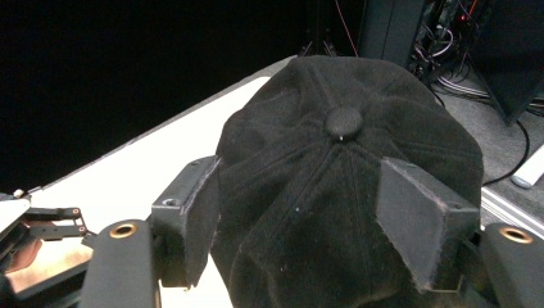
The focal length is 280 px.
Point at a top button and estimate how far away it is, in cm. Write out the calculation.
Pixel: (344, 121)
Edges: (329, 132), (359, 112)
Size in pixels = √((359 - 329)² + (132 - 112)²) = 36 px
Real size ≈ 2.0 cm
Depth = focal length · real size / size in pixels = 280 · 2.0 / 36 = 15.6 cm
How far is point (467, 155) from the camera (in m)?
0.186
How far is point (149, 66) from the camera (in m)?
1.153
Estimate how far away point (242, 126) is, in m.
0.220
